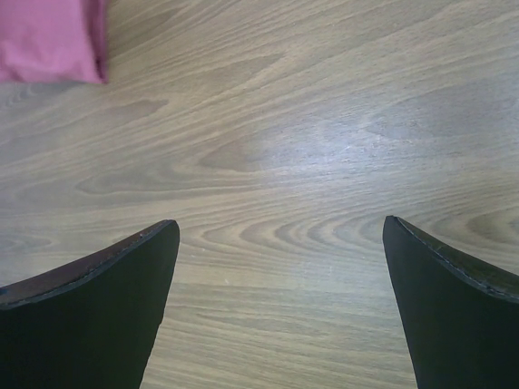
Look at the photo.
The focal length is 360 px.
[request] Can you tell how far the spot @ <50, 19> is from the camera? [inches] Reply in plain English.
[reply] From the lens, the spot @ <50, 19> is about 15.0 in away.
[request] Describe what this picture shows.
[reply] A gripper's two dark fingers are held over a wood-grain surface, with part of a pink, cloth-like item in the top left corner.
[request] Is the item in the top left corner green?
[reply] No, it's pink.
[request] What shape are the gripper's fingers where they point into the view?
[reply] They are wedge-shaped, each narrowing to a pointed upper corner.
